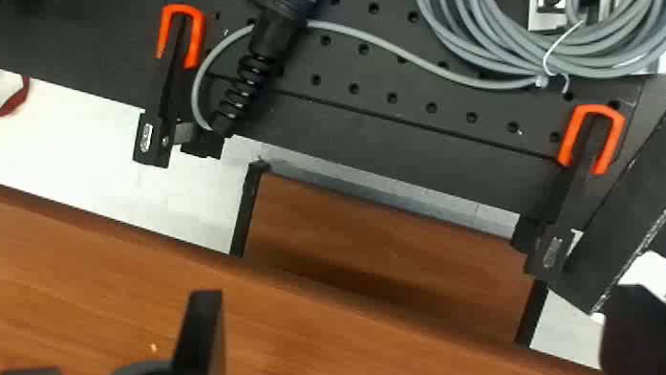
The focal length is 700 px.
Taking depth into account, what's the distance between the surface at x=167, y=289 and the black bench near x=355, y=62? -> ~203 mm.
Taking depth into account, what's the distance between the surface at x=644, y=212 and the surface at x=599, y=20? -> ~116 mm.
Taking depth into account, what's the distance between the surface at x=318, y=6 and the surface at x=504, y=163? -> ~158 mm.
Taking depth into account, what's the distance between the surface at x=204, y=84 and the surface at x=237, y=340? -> ~183 mm.
